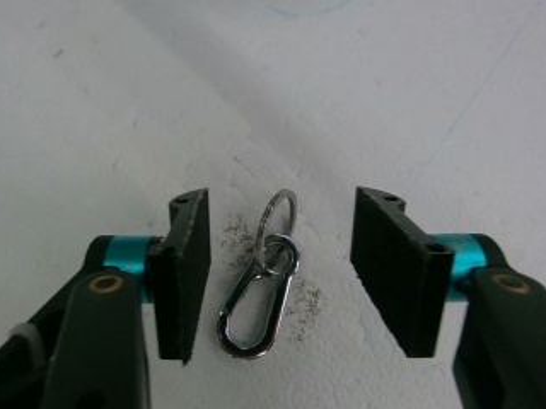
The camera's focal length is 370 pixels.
Q: Need to know the nearer one: the spot at <74, 208> or the spot at <207, 29>.
A: spot at <74, 208>
